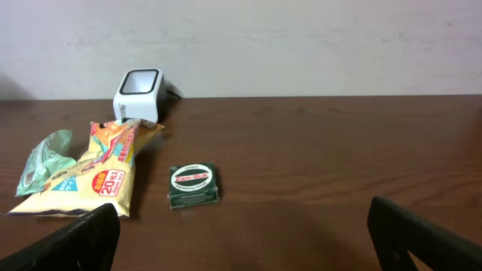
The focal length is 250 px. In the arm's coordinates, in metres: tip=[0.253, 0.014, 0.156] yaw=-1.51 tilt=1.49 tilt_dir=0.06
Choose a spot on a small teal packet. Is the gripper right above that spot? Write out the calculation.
Small teal packet: pixel (47, 161)
Going straight down, the gripper lands: below the picture
Gap right in the picture ~ -0.278 m
Gap up in the picture ~ 0.215 m
Picture right, in the arm's axes = (cos(yaw), sin(yaw)) = (cos(-1.51), sin(-1.51)) = (0.061, -0.998)
Picture up, in the arm's axes = (-sin(yaw), cos(yaw)) = (0.998, 0.061)
Move = gap right * picture right + gap up * picture up = -0.278 * (0.061, -0.998) + 0.215 * (0.998, 0.061) = (0.198, 0.291) m
Goal = tip + move = (0.253, 0.014) + (0.198, 0.291) = (0.451, 0.305) m
Length of the move = sqrt(0.198**2 + 0.291**2) = 0.352 m
Lined up (within 0.02 m)? 0.352 >= 0.02, so no
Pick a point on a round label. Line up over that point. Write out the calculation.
Round label: pixel (191, 178)
Going straight down, the gripper lands: below the picture
Gap right in the picture ~ -0.070 m
Gap up in the picture ~ 0.190 m
Picture right, in the arm's axes = (cos(yaw), sin(yaw)) = (cos(-1.51), sin(-1.51)) = (0.061, -0.998)
Picture up, in the arm's axes = (-sin(yaw), cos(yaw)) = (0.998, 0.061)
Move = gap right * picture right + gap up * picture up = -0.070 * (0.061, -0.998) + 0.190 * (0.998, 0.061) = (0.185, 0.081) m
Goal = tip + move = (0.253, 0.014) + (0.185, 0.081) = (0.438, 0.095) m
Length of the move = sqrt(0.185**2 + 0.081**2) = 0.202 m
Lined up before moving (within 0.02 m)? 0.202 >= 0.02, so no
